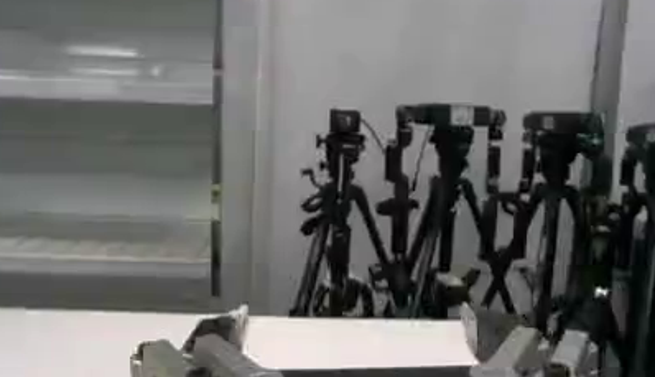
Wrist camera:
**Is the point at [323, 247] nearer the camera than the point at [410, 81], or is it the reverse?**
the point at [323, 247]

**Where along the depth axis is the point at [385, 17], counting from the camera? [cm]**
roughly 169 cm

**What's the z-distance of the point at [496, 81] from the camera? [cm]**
roughly 173 cm

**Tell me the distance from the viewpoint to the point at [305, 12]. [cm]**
roughly 168 cm

